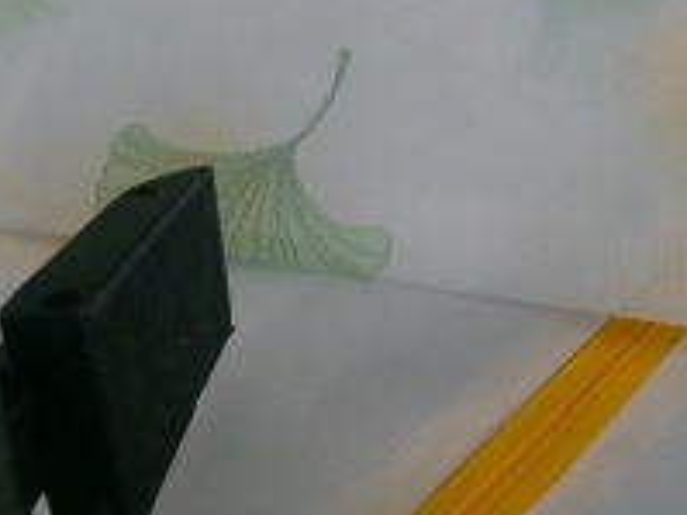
Q1. If I drew a straight line from the spot at <129, 285> to the spot at <526, 191>, how long would it be, in inches? Digits only.
A1. 3.6

Q2. What distance is the spot at <336, 84> from the camera at, in inches? Digits only.
A2. 6.1

Q3. how far away is the spot at <329, 292> from the camera in this shot
Measure in inches. Digits only.
A3. 5.3

Q4. farther from camera: the spot at <129, 285> or the spot at <308, 36>?
A4. spot at <308, 36>

Q5. What's the range from the camera to the spot at <560, 295>, in inches? Digits only.
A5. 5.4

Q6. For the spot at <526, 191> and the spot at <239, 433>, which is farther from the camera?
A6. spot at <526, 191>

